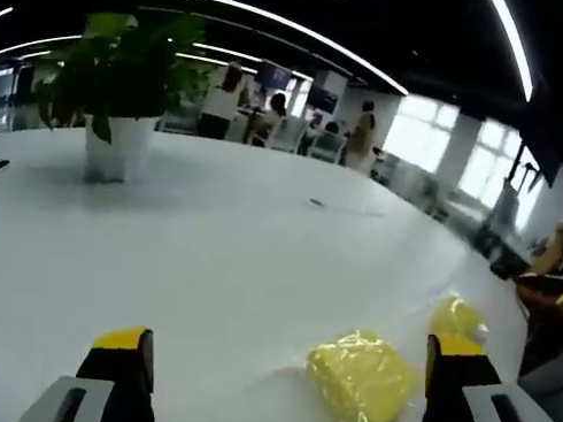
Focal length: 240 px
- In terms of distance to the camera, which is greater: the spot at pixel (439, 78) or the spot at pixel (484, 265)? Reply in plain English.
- My answer is the spot at pixel (439, 78).
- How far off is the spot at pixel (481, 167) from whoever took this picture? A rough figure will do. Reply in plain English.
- Roughly 3.4 meters.
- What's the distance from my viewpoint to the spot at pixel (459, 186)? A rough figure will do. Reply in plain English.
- Roughly 3.8 meters.
